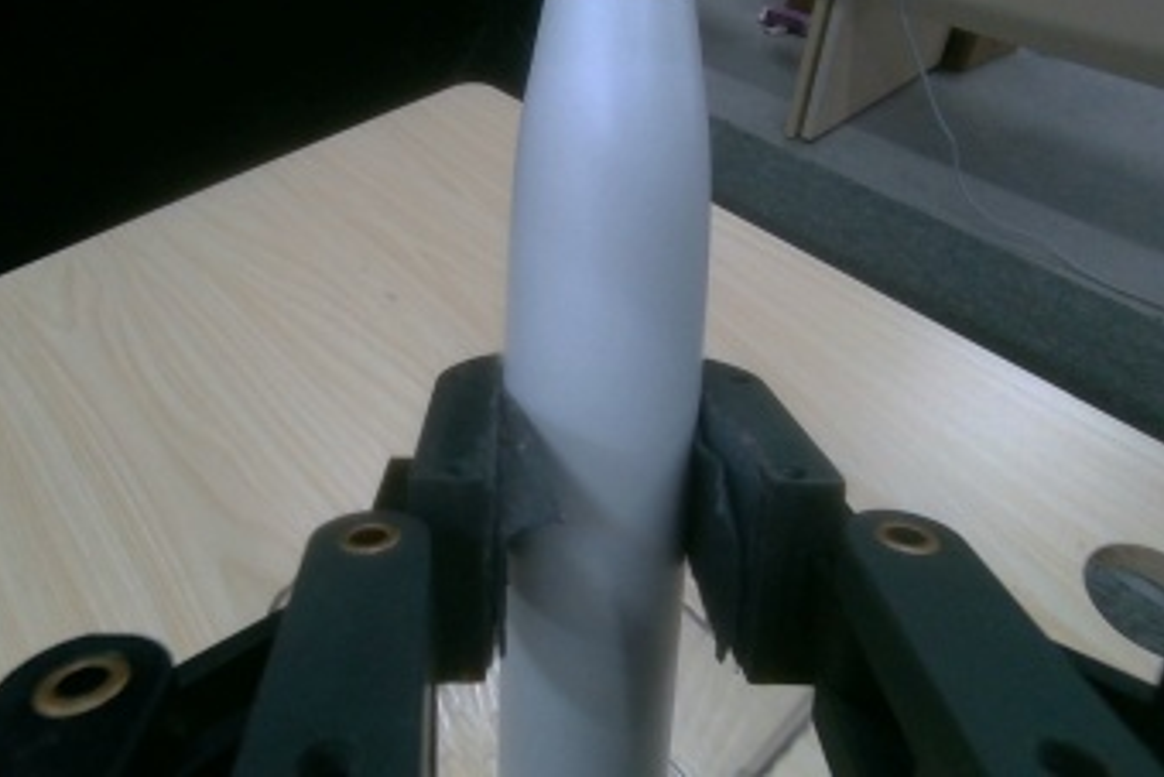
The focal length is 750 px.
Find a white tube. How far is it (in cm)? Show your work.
Pixel: (611, 172)
Edges: (507, 373), (695, 384)
Span in the image = √((695 - 507)² + (384 - 373)²) = 188 px
Actual span ≈ 2.3 cm
Depth = focal length × actual span / span in the image = 750 × 2.3 / 188 = 9.2 cm
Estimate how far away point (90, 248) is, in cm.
47.5
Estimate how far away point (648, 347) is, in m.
0.086
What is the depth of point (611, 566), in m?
0.089
